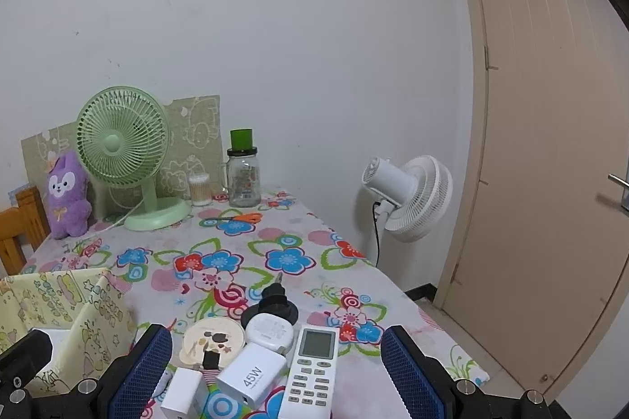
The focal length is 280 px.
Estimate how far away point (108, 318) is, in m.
0.239
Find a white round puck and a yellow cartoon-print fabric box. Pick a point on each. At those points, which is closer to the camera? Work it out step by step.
White round puck: at (270, 332), depth ≈ 28.7 cm
Yellow cartoon-print fabric box: at (97, 317), depth ≈ 21.8 cm
Depths: 21.8 < 28.7
Closer to the camera: yellow cartoon-print fabric box
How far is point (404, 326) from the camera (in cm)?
30.8
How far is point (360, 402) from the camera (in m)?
0.226
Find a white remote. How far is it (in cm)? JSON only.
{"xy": [312, 378], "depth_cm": 23.6}
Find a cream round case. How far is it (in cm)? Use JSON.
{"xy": [212, 340], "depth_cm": 29.3}
